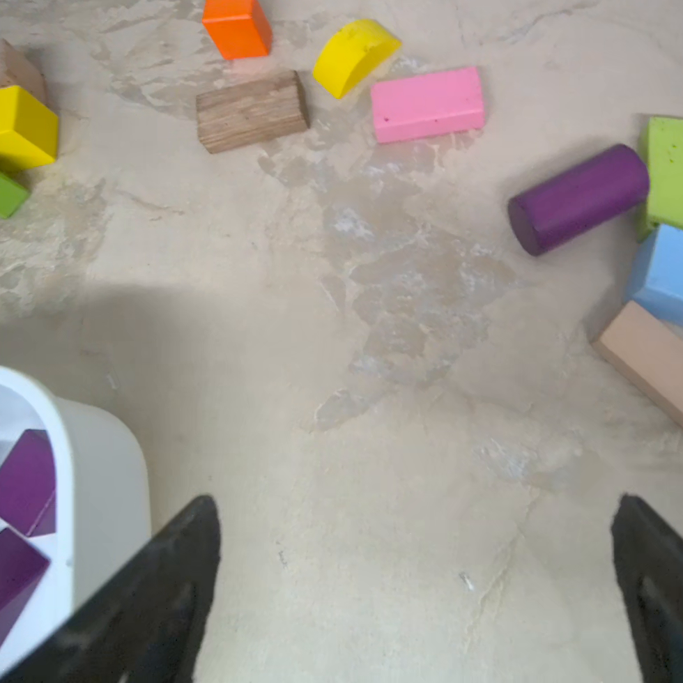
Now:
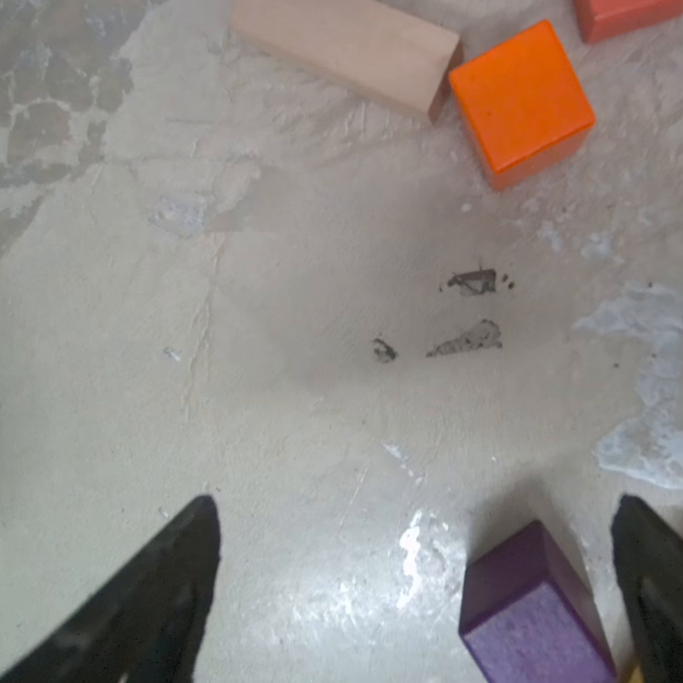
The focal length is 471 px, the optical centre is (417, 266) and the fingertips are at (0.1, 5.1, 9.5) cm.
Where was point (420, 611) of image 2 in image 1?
out of view
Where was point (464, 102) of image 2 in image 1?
out of view
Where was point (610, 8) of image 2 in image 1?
out of view
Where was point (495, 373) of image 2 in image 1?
out of view
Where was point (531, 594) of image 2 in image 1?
out of view
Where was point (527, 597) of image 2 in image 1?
out of view
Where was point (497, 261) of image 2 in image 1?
out of view
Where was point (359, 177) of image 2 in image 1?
[666, 490]
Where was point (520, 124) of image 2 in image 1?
out of view
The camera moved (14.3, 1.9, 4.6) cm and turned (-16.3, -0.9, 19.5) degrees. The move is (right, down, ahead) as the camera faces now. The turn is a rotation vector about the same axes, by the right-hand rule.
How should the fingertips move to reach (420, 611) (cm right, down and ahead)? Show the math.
Match in image 1: out of view, so can't triangulate
Depth ≈ 15.6 cm
Right of the camera ≈ 0.1 cm
Down from the camera ≈ 10.7 cm
From the fingertips = (right, down, depth) - fingertips = (0.1, 10.7, 15.6) - (0.1, 5.1, 9.5) = (0.0, 5.6, 6.1) cm
Between the fingers? no
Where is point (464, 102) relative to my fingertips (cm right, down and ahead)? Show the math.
Match in image 1: out of view, so can't triangulate
Depth ≈ 12.7 cm
Right of the camera ≈ 1.3 cm
Down from the camera ≈ -4.1 cm
From the fingertips = (right, down, depth) - fingertips = (1.3, -4.1, 12.7) - (0.1, 5.1, 9.5) = (1.2, -9.2, 3.2) cm
Between the fingers? no
